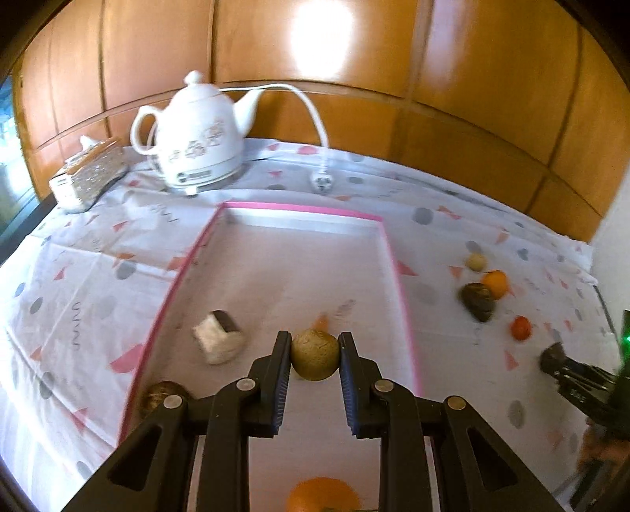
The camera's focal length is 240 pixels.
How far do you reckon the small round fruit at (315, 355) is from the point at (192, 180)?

About 0.334 m.

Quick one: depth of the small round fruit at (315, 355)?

About 0.099 m.

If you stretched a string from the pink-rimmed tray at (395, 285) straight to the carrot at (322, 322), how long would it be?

About 0.071 m.

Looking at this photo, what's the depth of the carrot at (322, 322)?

About 0.191 m.

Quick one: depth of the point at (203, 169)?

About 0.308 m.

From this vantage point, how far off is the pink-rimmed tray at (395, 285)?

About 0.201 m.

